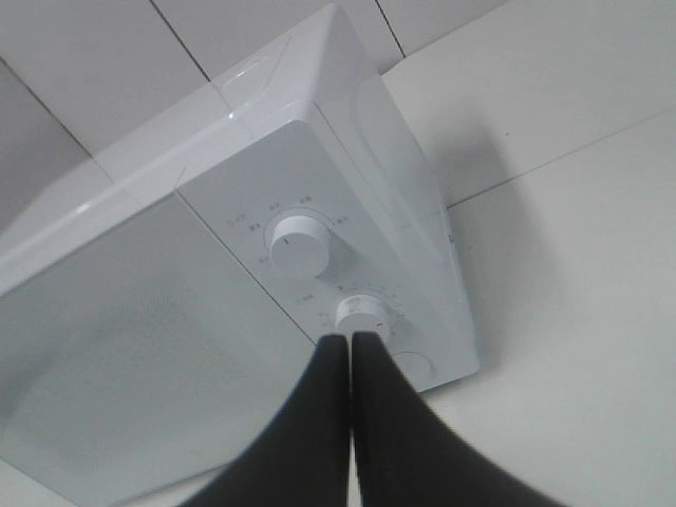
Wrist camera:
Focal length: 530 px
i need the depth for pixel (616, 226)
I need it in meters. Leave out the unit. 0.351
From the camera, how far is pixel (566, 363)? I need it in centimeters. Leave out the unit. 29.4
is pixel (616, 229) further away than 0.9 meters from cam no
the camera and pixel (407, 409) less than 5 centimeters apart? no
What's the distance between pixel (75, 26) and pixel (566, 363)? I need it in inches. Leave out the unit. 31.9
